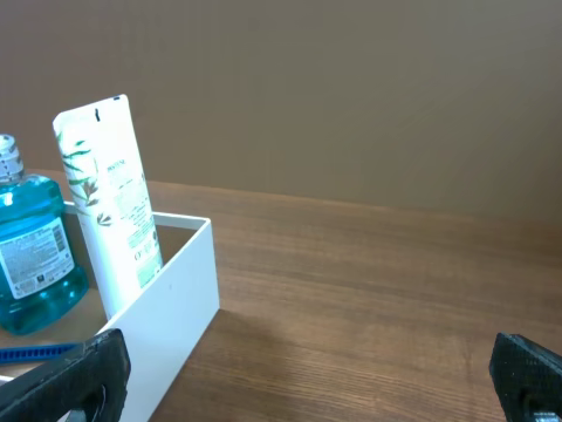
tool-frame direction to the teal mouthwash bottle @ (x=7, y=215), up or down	Down.
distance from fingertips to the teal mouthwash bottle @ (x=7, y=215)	33.0cm.
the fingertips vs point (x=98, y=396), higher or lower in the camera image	Higher.
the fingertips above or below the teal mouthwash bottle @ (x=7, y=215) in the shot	Below.
